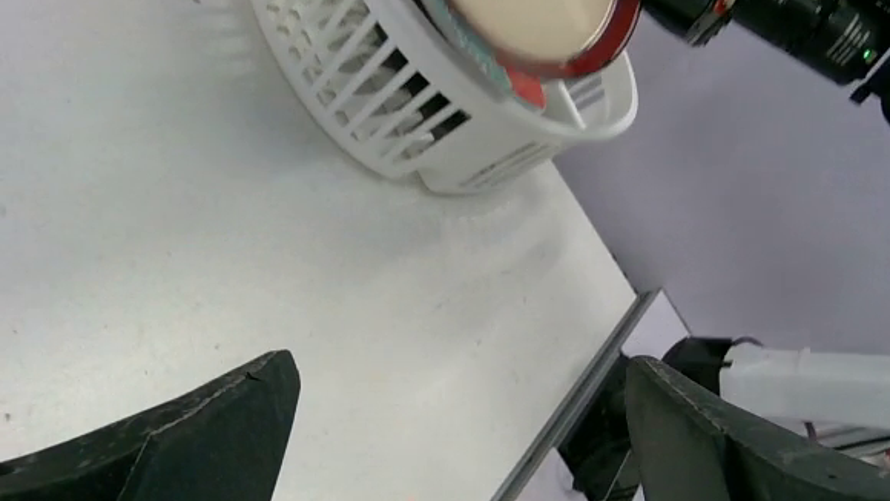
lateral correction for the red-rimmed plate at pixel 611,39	Right: 97 millimetres.
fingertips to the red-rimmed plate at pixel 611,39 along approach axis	330 millimetres.
